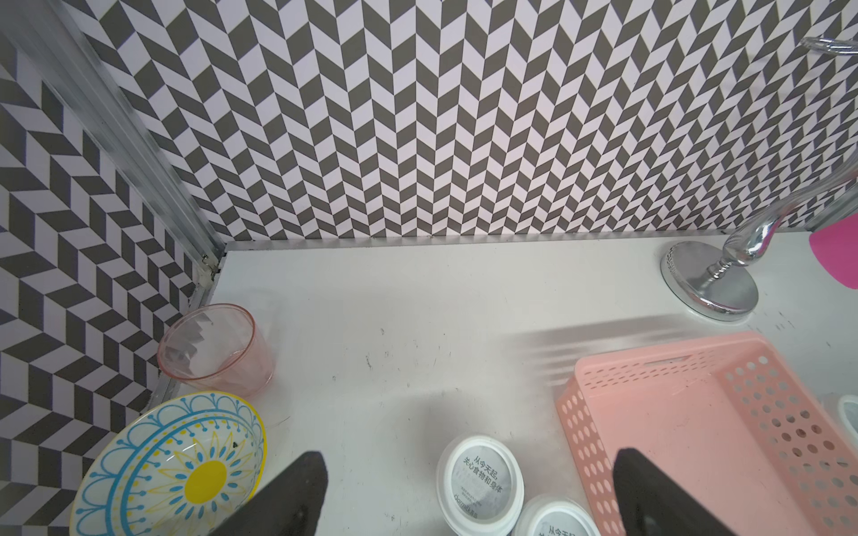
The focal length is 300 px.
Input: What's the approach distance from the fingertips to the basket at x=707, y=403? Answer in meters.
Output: Approx. 0.214 meters.
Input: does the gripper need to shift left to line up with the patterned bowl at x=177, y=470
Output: yes
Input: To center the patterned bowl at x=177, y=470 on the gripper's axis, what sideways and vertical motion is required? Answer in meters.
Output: You'd move 0.242 meters left and 0.172 meters down.
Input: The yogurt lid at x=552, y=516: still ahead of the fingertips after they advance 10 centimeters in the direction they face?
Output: no
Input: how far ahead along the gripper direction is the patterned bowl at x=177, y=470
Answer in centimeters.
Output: The patterned bowl at x=177, y=470 is 10.5 centimeters ahead.
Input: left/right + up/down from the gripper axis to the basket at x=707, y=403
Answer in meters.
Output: Aligning the claw with the basket at x=707, y=403 in the tool frame takes 0.331 meters right and 0.214 meters down.
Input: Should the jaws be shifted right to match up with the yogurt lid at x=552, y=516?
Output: yes
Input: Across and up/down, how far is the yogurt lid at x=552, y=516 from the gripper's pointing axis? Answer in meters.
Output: The gripper should go 0.081 meters right and 0.170 meters down.
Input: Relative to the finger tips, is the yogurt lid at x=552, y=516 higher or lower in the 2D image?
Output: The yogurt lid at x=552, y=516 is lower in the 2D image.
